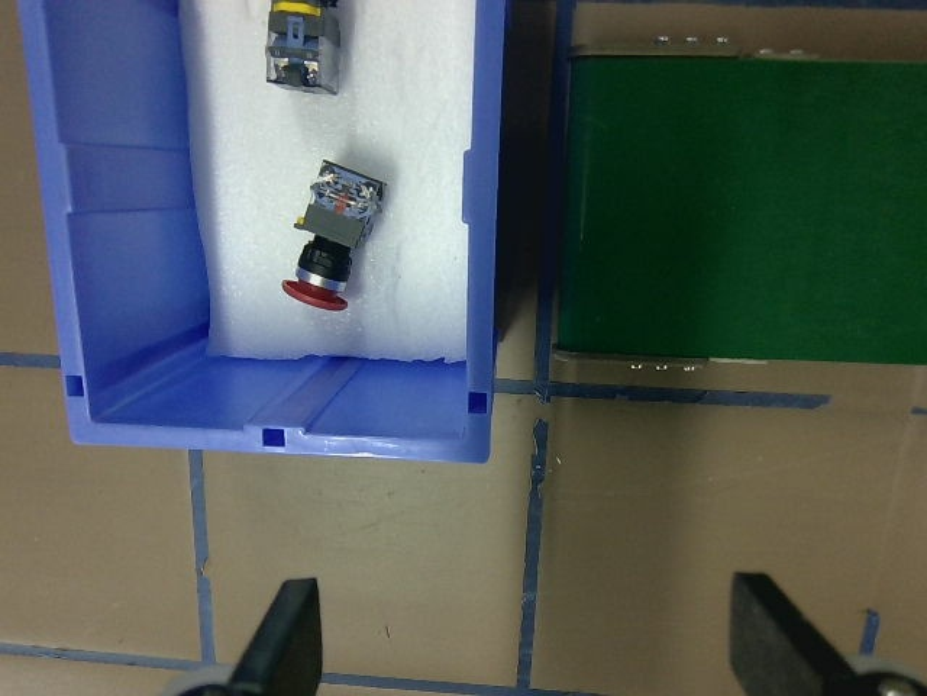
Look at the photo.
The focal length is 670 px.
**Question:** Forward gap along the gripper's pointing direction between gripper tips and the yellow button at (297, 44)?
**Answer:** Roughly 0.201 m ahead of the tips.

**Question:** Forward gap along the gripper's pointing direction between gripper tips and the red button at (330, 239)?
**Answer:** Roughly 0.217 m ahead of the tips.

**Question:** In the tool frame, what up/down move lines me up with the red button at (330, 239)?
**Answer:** You'd move 0.094 m up.

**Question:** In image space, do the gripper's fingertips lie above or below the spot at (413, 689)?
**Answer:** The gripper's fingertips appear above the spot at (413, 689) in the photo.

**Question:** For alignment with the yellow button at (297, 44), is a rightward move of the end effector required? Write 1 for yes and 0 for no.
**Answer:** 0

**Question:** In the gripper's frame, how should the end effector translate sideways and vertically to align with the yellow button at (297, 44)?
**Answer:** It's 0.100 m left and 0.191 m up.

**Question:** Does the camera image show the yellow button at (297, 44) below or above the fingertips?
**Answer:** The yellow button at (297, 44) appears above the fingertips in the camera image.

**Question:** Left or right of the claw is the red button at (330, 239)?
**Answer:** Left, no doubt.

